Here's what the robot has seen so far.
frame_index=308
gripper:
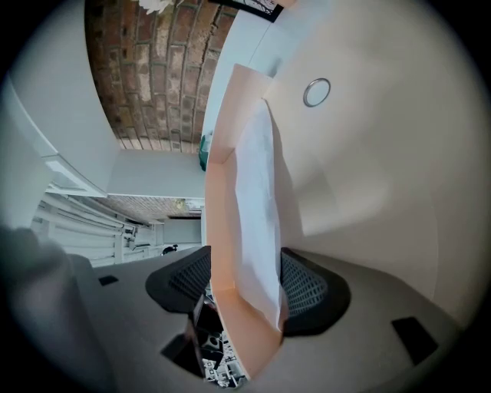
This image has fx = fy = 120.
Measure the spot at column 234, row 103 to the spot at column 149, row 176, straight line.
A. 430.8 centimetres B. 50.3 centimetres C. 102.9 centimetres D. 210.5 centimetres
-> B. 50.3 centimetres
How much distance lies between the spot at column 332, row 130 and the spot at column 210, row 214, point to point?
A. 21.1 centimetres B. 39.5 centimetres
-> A. 21.1 centimetres
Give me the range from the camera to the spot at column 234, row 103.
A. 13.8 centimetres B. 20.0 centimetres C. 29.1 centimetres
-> A. 13.8 centimetres
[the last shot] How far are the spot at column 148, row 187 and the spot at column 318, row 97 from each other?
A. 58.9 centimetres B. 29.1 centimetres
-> A. 58.9 centimetres
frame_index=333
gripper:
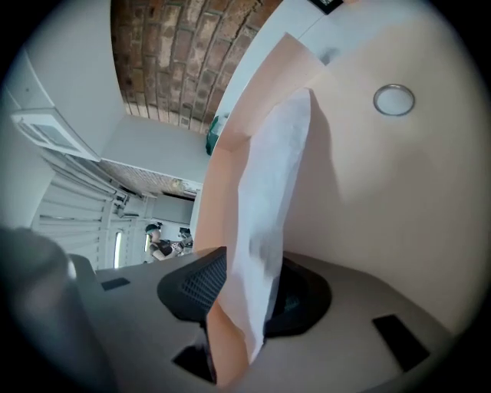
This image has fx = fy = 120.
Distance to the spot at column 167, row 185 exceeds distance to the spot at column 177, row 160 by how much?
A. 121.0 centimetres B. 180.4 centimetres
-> A. 121.0 centimetres
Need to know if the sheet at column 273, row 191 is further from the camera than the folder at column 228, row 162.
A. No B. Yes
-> A. No
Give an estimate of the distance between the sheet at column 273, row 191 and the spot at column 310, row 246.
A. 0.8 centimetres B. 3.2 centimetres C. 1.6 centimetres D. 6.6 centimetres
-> D. 6.6 centimetres
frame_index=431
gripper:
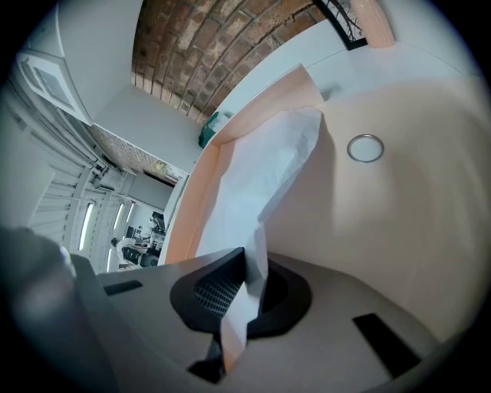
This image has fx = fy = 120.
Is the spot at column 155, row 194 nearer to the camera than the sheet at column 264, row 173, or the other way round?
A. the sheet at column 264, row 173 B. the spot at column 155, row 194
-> A. the sheet at column 264, row 173
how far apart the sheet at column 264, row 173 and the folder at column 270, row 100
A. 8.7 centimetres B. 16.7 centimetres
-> A. 8.7 centimetres
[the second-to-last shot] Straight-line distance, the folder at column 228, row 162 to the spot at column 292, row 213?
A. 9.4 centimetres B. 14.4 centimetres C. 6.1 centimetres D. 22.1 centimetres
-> B. 14.4 centimetres
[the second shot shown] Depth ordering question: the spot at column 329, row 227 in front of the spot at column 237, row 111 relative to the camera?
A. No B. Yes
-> B. Yes
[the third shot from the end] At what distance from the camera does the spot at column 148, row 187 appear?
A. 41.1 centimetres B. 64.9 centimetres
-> A. 41.1 centimetres
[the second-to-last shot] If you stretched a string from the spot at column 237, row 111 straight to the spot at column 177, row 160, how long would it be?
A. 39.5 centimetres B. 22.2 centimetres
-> A. 39.5 centimetres
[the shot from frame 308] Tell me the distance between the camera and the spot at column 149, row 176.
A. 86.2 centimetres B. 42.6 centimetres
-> B. 42.6 centimetres
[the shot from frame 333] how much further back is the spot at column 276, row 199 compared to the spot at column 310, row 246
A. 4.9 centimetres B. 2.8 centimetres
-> B. 2.8 centimetres
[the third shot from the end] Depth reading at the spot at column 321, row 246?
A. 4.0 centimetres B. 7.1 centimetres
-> B. 7.1 centimetres
